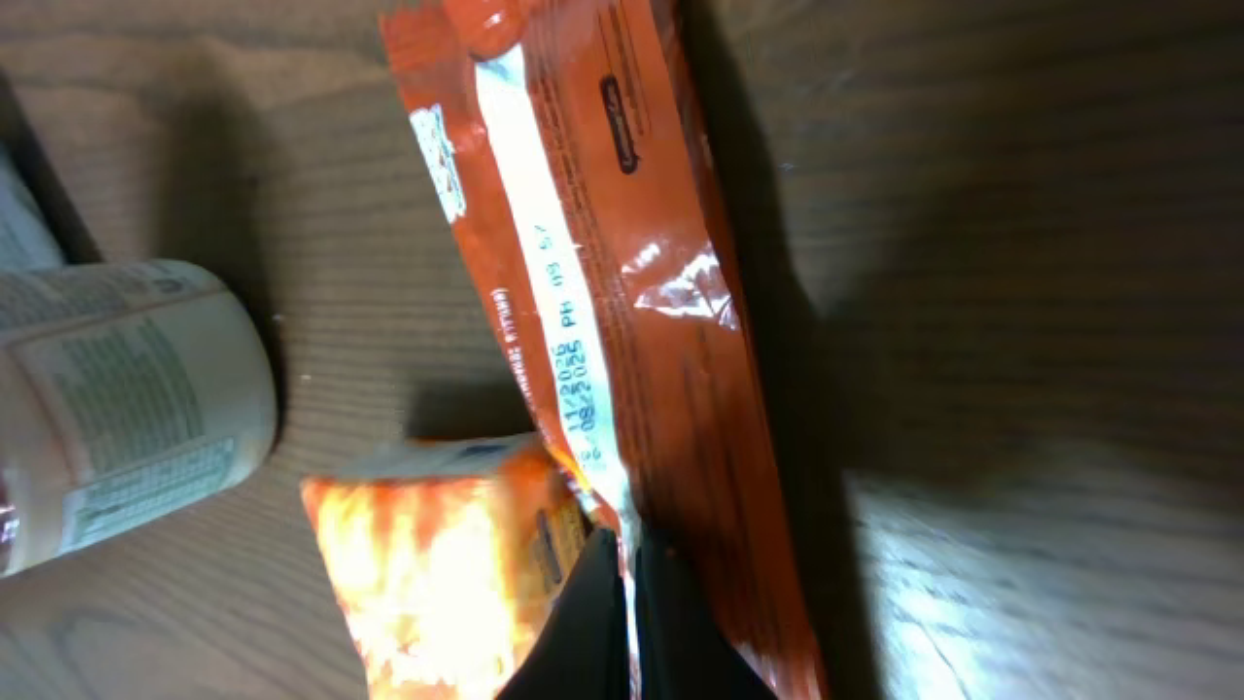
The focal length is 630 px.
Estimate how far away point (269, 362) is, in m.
0.17
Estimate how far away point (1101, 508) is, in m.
0.09
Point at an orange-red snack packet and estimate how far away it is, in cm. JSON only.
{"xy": [541, 80], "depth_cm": 9.2}
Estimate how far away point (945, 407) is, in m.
0.09
